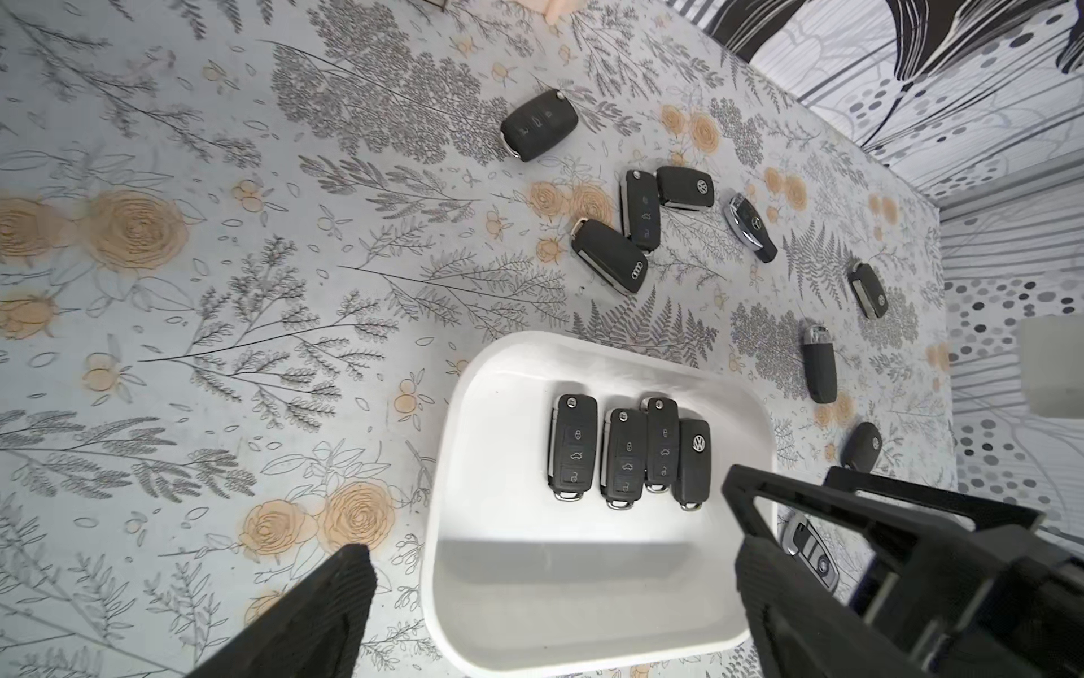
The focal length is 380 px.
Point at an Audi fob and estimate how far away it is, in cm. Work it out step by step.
Position in the image: (611, 255)
Endpoints: (574, 225), (642, 281)
Apparent span = √((642 - 574)² + (281 - 225)²) = 88 px
Physical span ≈ 6.9 cm
Depth = focal length × physical span / apparent span = 380 × 6.9 / 88 = 29.8 cm
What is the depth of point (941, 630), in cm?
10.3
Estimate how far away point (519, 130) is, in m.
0.282
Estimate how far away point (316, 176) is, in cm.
23.5
